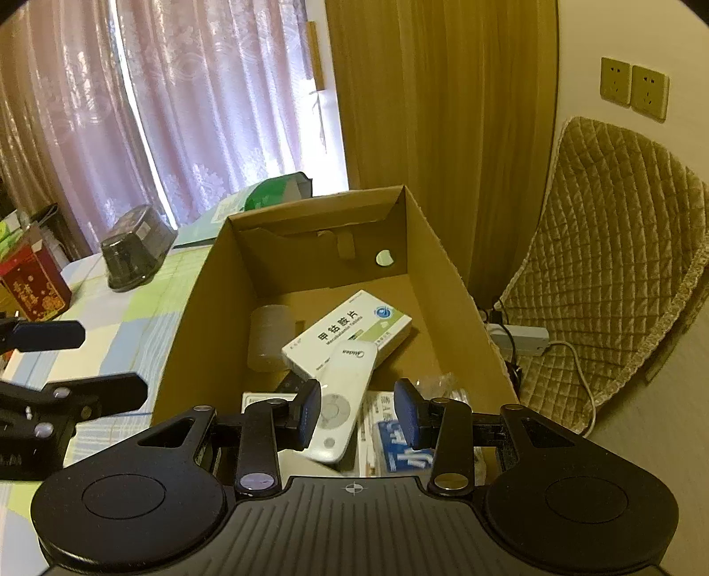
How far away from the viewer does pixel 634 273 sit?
398 mm

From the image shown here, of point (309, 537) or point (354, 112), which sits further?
point (354, 112)

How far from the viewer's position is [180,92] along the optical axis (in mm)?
1052

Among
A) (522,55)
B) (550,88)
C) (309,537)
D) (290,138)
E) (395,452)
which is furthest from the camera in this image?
(290,138)

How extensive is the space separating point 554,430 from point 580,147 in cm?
64.1

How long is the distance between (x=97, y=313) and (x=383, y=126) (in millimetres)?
636

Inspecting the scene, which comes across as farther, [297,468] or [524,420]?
[297,468]

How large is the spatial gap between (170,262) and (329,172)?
40.43 inches

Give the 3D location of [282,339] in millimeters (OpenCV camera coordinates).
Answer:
(-73, 33, 343)

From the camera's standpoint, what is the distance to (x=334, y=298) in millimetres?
417

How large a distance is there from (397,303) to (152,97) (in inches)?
56.27

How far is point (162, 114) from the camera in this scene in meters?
1.095

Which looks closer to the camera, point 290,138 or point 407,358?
point 407,358

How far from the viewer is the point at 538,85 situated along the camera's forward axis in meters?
0.517

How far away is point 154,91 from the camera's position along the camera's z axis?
1.009m

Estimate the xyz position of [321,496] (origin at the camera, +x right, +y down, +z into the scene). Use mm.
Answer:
(-6, 35, 54)

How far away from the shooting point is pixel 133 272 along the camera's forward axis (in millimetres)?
496

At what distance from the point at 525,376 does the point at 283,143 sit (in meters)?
1.265

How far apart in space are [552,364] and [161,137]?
165.2 centimetres

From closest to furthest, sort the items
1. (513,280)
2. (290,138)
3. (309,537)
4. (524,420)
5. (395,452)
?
(309,537)
(524,420)
(395,452)
(513,280)
(290,138)

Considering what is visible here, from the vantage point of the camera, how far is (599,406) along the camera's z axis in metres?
0.486

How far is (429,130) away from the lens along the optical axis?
1.914 feet

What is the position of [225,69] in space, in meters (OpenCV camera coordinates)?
(-0.521, -0.972, 1.027)
